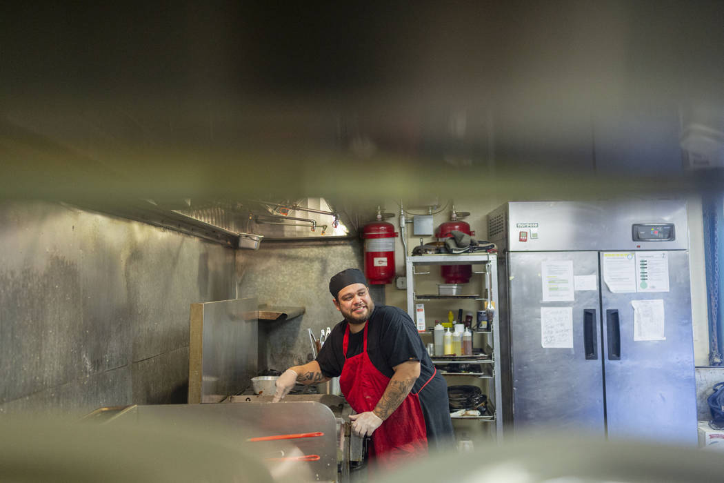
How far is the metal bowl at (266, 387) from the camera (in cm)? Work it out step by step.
Endpoints: (250, 380), (276, 380)
Real span ≈ 15.1 cm
Apparent span = 276 − 250 = 26 px
Focal length ≈ 490 px
Depth = focal length × real span / apparent span = 490 × 15.1 / 26 = 284.6 cm
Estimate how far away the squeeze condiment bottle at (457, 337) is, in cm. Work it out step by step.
Endpoints: (458, 323), (456, 356)
Real span ≈ 26.5 cm
Apparent span = √((458 − 456)² + (356 − 323)²) = 33 px
Depth = focal length × real span / apparent span = 490 × 26.5 / 33 = 393.5 cm
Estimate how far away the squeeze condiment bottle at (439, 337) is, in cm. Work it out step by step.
Endpoints: (439, 322), (439, 356)
Real span ≈ 27.6 cm
Apparent span = 356 − 322 = 34 px
Depth = focal length × real span / apparent span = 490 × 27.6 / 34 = 397.8 cm
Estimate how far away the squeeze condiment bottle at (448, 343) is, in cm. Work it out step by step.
Endpoints: (447, 328), (447, 355)
Real span ≈ 21.9 cm
Apparent span = 355 − 328 = 27 px
Depth = focal length × real span / apparent span = 490 × 21.9 / 27 = 397.4 cm
